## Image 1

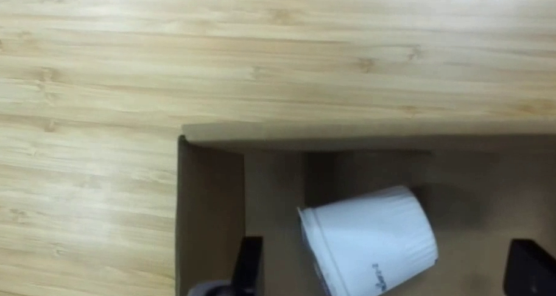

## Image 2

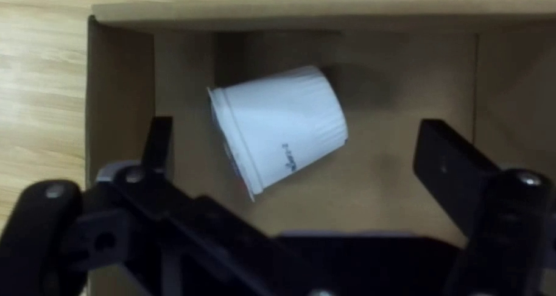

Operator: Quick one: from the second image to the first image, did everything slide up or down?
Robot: Down.
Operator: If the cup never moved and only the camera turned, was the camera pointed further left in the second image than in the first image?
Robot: No.
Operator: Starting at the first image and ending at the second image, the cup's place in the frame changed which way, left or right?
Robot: Left.
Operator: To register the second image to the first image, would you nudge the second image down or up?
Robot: Down.
